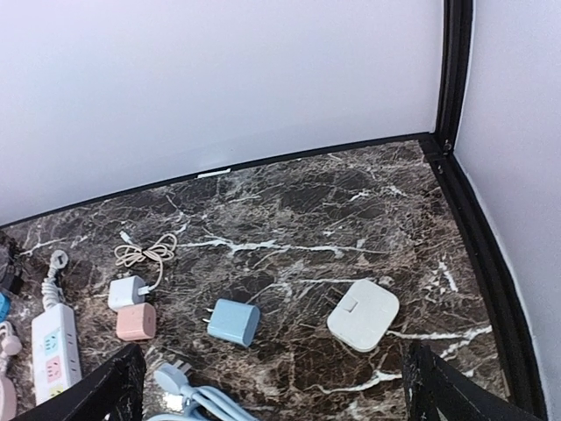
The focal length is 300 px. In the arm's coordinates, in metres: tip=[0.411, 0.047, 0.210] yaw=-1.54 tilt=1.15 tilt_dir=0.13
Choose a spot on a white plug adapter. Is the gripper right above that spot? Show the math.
White plug adapter: pixel (127, 291)
Spot straight below the gripper: (321, 399)
Gap right in the picture ~ -0.231 m
Gap up in the picture ~ 0.122 m
Picture right, in the arm's axes = (cos(yaw), sin(yaw)) = (cos(-1.54), sin(-1.54)) = (0.031, -1.000)
Picture up, in the arm's axes = (-sin(yaw), cos(yaw)) = (1.000, 0.031)
Move = gap right * picture right + gap up * picture up = -0.231 * (0.031, -1.000) + 0.122 * (1.000, 0.031) = (0.115, 0.235) m
New position = tip + move = (0.411, 0.047) + (0.115, 0.235) = (0.526, 0.282) m
Distance to move = sqrt(0.115**2 + 0.235**2) = 0.262 m
Lined up (within 0.02 m)? 0.262 >= 0.02, so no
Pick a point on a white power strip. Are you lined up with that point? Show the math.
White power strip: pixel (57, 373)
Spot straight below the gripper: (321, 399)
Gap right in the picture ~ -0.331 m
Gap up in the picture ~ -0.001 m
Picture right, in the arm's axes = (cos(yaw), sin(yaw)) = (cos(-1.54), sin(-1.54)) = (0.031, -1.000)
Picture up, in the arm's axes = (-sin(yaw), cos(yaw)) = (1.000, 0.031)
Move = gap right * picture right + gap up * picture up = -0.331 * (0.031, -1.000) + (-0.001) * (1.000, 0.031) = (-0.011, 0.331) m
New position = tip + move = (0.411, 0.047) + (-0.011, 0.331) = (0.400, 0.378) m
Distance to move = sqrt((-0.011)**2 + 0.331**2) = 0.331 m
Lined up (within 0.02 m)? 0.331 >= 0.02, so no
